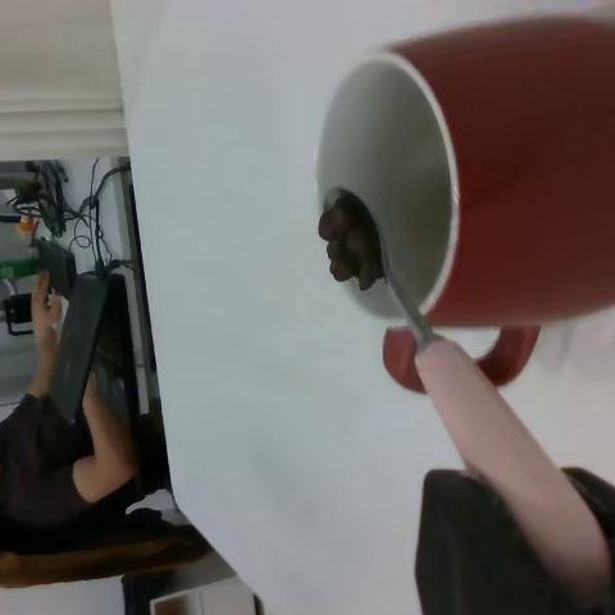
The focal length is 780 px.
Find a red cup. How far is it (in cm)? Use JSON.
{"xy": [473, 137], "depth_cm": 18.8}
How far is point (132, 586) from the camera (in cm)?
236.6
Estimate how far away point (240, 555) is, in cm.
67.8
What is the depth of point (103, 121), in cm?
80.6
